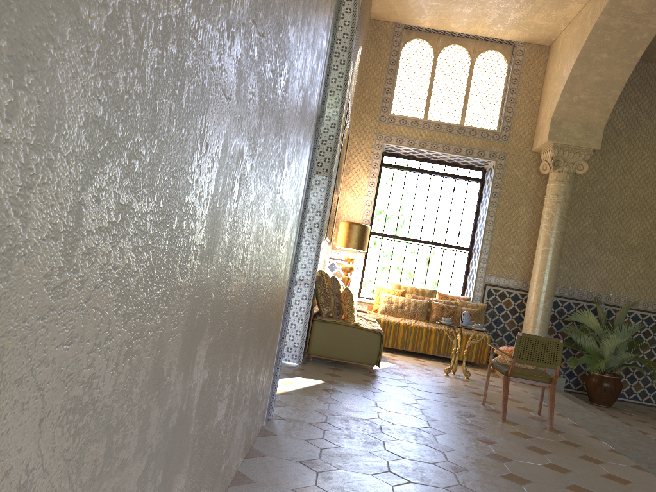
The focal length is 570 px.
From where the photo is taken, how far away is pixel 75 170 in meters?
1.16

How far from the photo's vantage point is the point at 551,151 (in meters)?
13.2

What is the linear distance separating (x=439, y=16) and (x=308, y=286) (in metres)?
8.16

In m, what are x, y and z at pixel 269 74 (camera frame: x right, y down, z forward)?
(-0.30, -0.88, 2.97)

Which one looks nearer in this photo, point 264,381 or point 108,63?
point 108,63

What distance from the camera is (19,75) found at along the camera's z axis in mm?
941

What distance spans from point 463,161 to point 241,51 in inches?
519

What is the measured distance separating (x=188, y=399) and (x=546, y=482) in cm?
409

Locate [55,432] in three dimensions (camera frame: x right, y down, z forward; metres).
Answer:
(-0.60, 0.41, 1.24)

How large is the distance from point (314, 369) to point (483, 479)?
441 cm

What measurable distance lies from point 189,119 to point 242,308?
5.35 ft

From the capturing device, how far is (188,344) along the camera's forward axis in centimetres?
223

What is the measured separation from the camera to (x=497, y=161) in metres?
14.2

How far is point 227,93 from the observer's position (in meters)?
2.24

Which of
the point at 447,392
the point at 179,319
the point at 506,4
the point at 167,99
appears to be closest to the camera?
the point at 167,99

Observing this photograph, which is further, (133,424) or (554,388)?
(554,388)

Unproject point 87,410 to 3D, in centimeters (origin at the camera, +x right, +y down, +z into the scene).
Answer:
(-60, 41, 139)

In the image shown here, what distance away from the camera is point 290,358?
9195 mm

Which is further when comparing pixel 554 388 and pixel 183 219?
pixel 554 388

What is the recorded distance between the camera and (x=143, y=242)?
1.59 meters

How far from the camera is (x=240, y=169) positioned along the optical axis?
266 centimetres

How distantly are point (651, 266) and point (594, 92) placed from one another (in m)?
4.59

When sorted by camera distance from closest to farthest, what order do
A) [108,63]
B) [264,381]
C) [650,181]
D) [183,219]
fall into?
[108,63] < [183,219] < [264,381] < [650,181]
